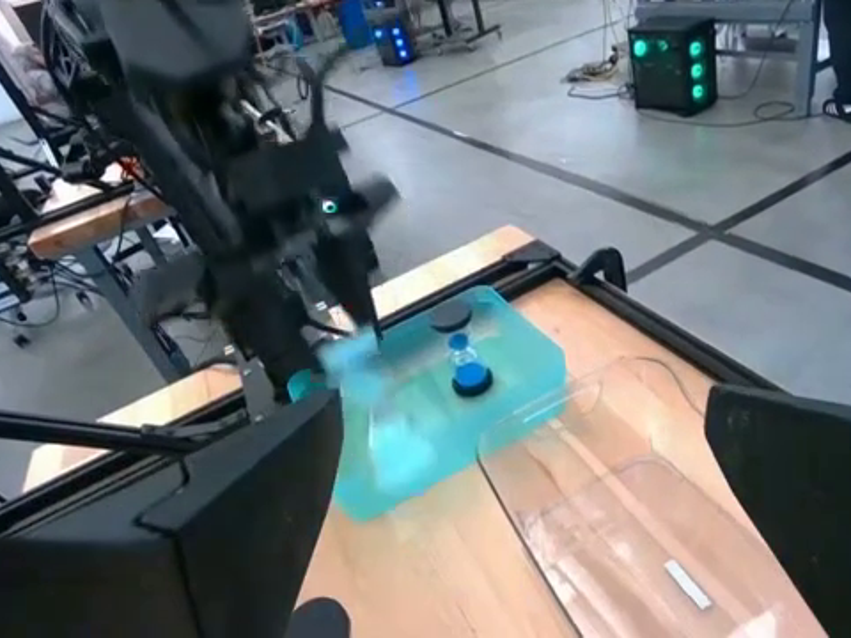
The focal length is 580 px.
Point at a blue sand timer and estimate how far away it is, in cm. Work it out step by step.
Location: (470, 371)
Endpoints: (469, 341), (473, 396)
Size in the image = sqrt((473 - 469)^2 + (396 - 341)^2) = 55 px
True size ≈ 6.2 cm
Depth = focal length * true size / size in the image = 580 * 6.2 / 55 = 65.4 cm
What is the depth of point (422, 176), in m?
3.569
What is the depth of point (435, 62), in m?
5.681
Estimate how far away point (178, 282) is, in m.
0.339
